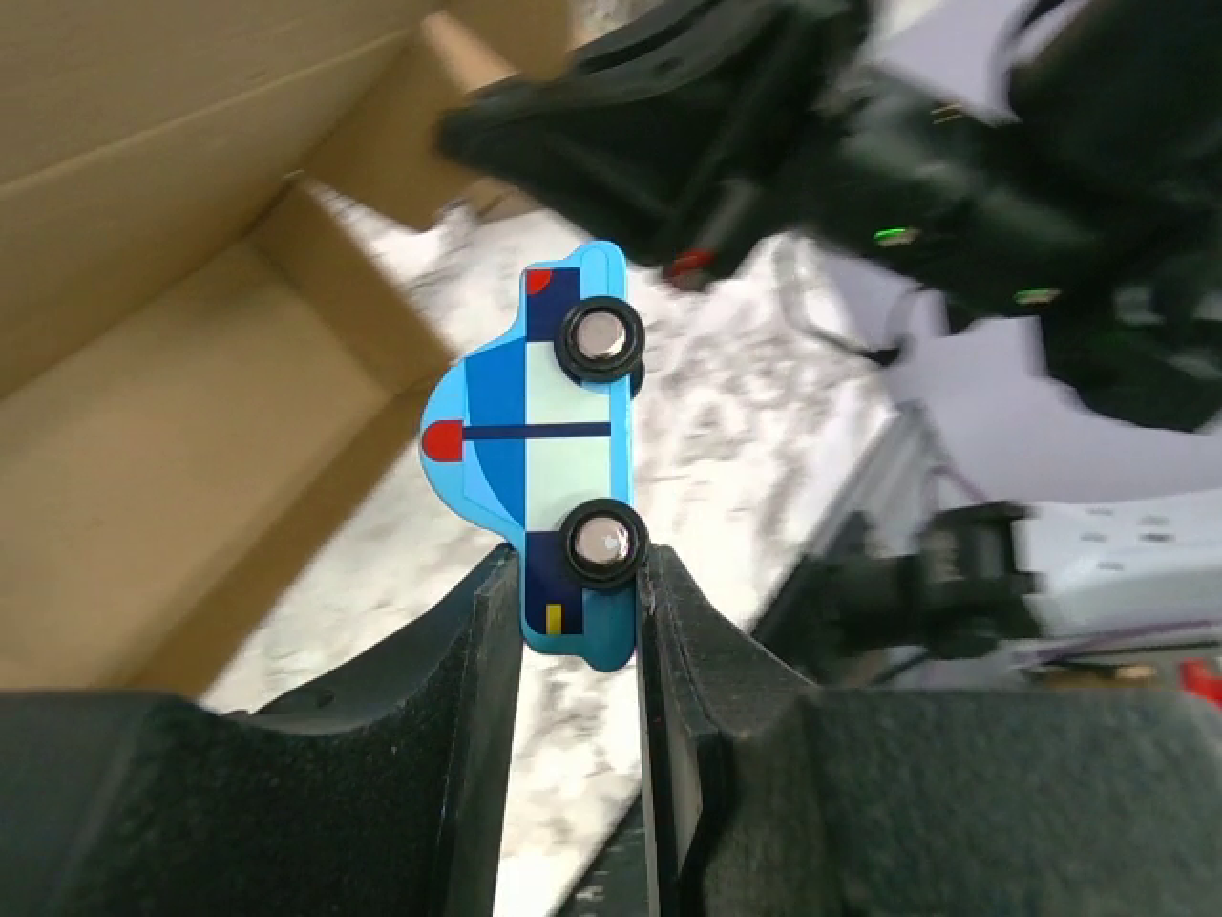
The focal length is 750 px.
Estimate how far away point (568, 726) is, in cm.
36.2
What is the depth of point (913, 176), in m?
0.220
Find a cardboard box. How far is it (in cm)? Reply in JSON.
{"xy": [218, 373], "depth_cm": 28.7}
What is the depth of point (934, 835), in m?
0.029
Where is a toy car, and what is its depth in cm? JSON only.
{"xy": [527, 419], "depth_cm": 14.2}
